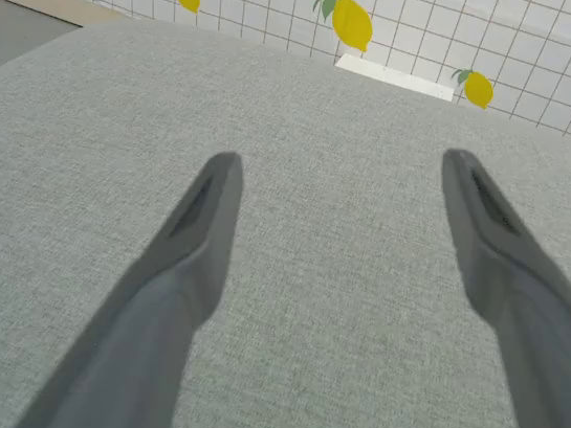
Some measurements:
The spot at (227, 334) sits 0.219 metres from the camera.
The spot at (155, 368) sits 0.076 metres from the camera.
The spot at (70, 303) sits 0.224 metres from the camera.
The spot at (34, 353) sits 0.208 metres from the camera.
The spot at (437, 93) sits 0.868 metres from the camera.
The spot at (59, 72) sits 0.360 metres from the camera.
